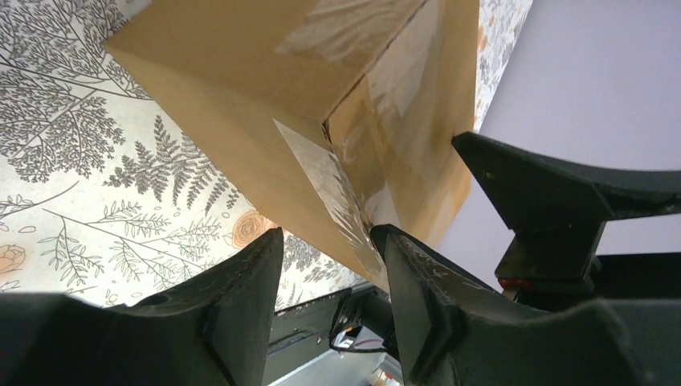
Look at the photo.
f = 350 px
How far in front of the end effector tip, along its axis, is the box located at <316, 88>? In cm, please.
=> Roughly 1.9 cm ahead of the tips.
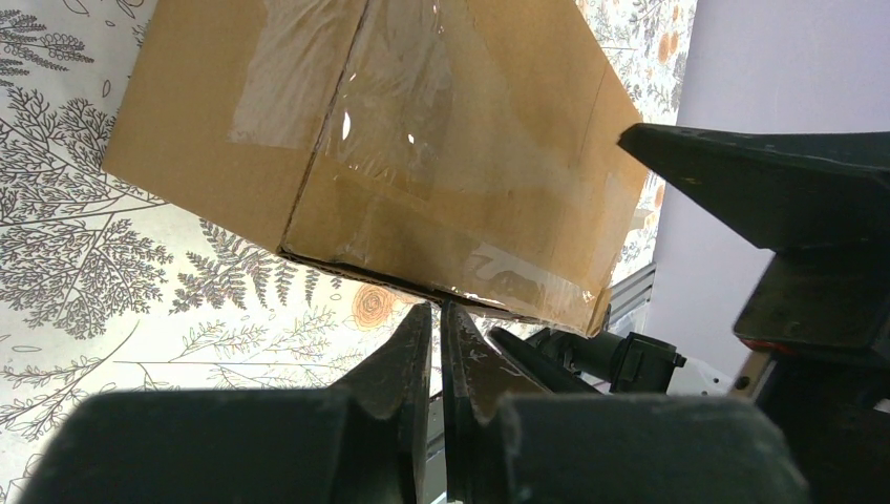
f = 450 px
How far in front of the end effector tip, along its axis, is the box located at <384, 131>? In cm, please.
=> Roughly 1.1 cm ahead of the tips.
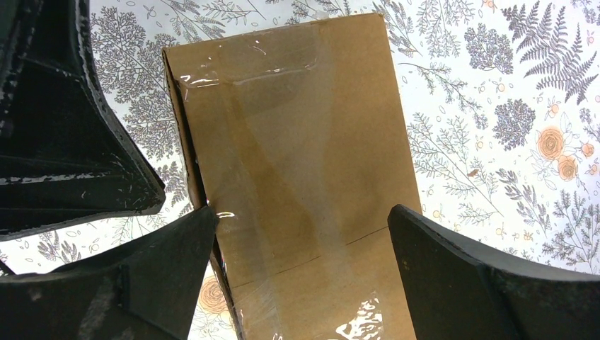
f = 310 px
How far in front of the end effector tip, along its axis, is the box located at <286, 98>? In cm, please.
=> Roughly 4.3 cm ahead of the tips.
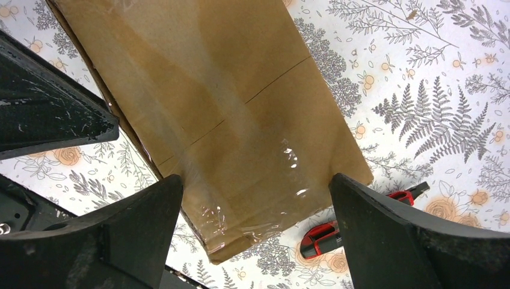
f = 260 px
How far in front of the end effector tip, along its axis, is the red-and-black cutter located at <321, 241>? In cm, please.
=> Roughly 2.4 cm ahead of the tips.
